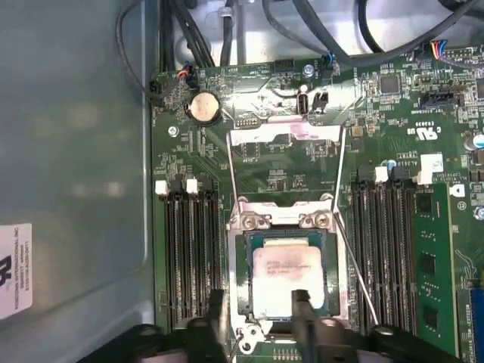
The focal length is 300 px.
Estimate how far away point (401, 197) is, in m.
0.185
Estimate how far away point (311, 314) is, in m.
0.120
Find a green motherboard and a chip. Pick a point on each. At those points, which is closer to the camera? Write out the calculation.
Green motherboard: pixel (268, 119), depth ≈ 19.9 cm
Chip: pixel (427, 260), depth ≈ 16.8 cm
Comparison: 16.8 < 19.9
Closer: chip
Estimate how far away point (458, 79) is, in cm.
18.9
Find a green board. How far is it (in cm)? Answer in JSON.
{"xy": [283, 170], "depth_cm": 20.0}
